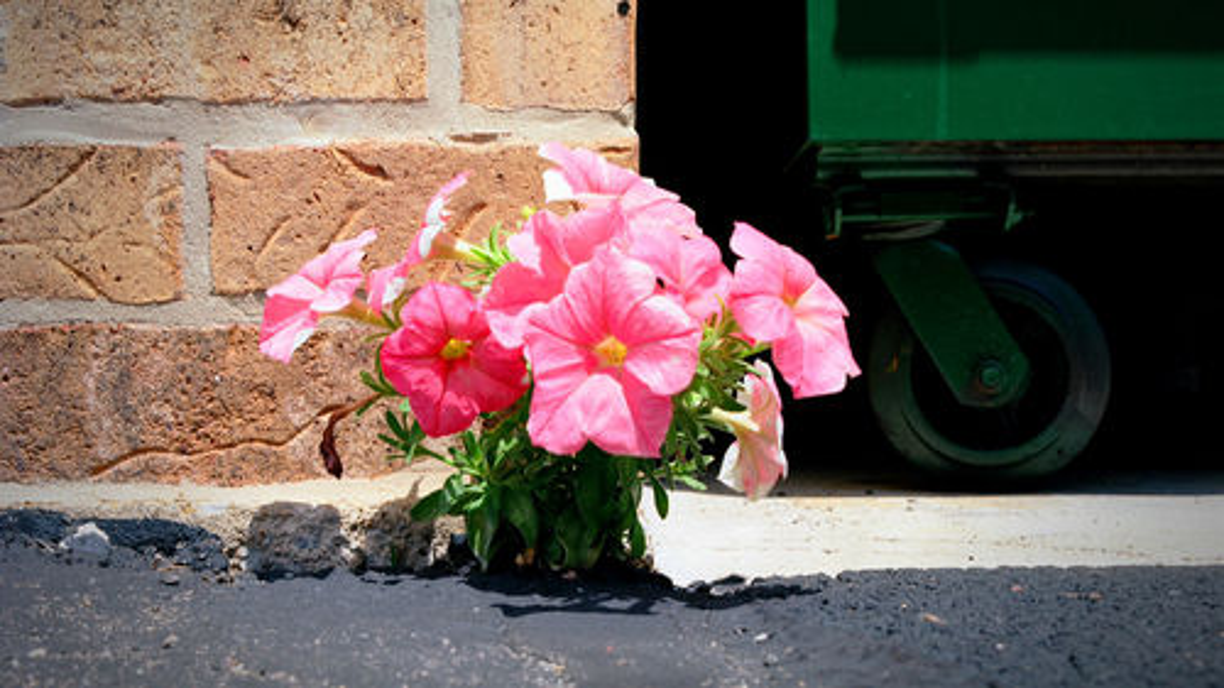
Input: To grasp the pink flower near 608,361, what opening width is needed? Tell me briefly.
Output: That'd be about 75mm.
Input: How long does the red brick near 361,199 measure from end to end? Tell me briefly.
Output: 198mm end to end.
Input: To pick up the caster wheel near 1017,422, how wide is it across? Tell me briefly.
Output: Just about 143mm.
